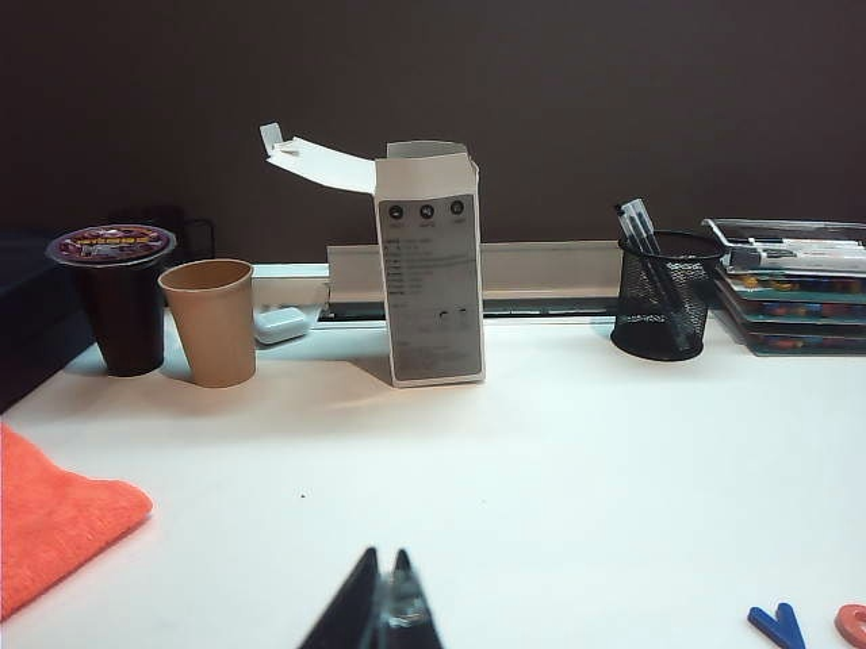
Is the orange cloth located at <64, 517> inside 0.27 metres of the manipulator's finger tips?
No.

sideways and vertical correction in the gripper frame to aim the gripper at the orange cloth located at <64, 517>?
Left by 0.214 metres and down by 0.192 metres.

